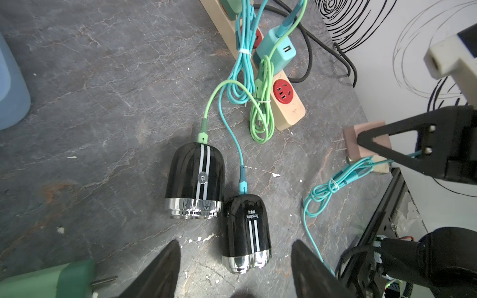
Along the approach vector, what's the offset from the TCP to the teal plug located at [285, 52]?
17.1 cm.
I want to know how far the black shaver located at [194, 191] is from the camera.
15.0 cm.
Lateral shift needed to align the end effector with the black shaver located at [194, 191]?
3.8 cm to the left.
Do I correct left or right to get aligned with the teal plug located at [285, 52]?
Right.
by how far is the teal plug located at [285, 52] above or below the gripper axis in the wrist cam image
9.7 cm up.
